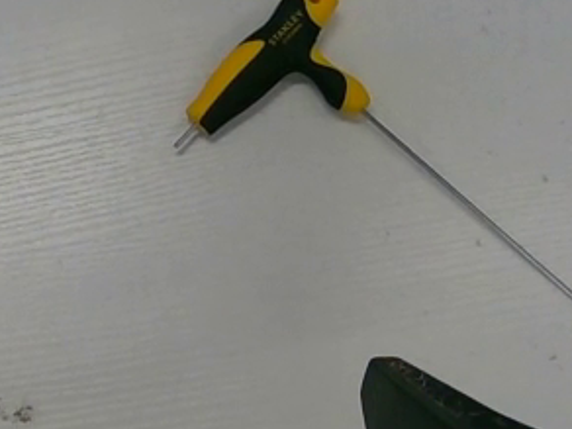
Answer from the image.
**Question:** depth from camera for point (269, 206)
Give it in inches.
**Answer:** 12 in

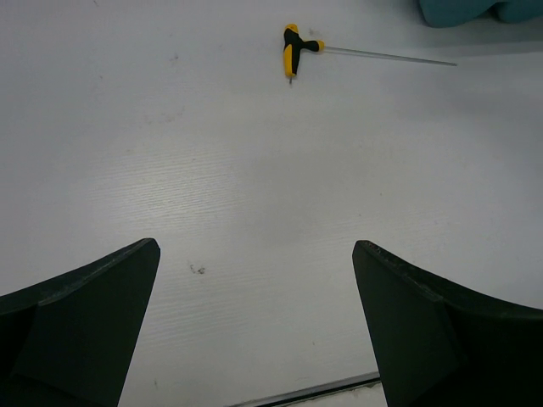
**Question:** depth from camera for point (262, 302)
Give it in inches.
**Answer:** 14 in

